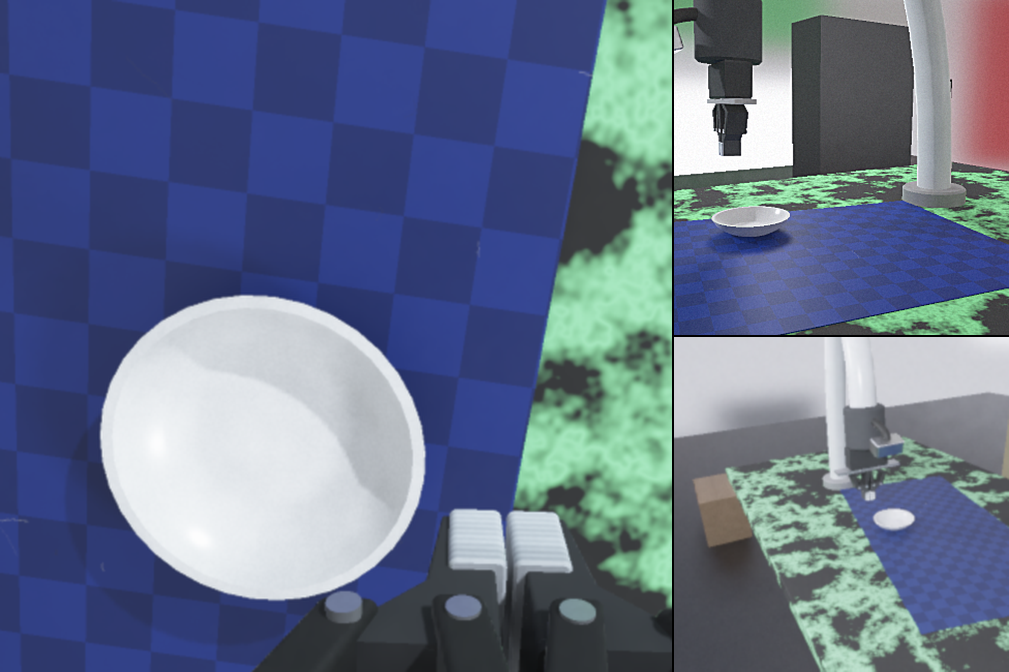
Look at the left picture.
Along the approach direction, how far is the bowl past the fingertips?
7.4 centimeters
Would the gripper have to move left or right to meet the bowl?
left
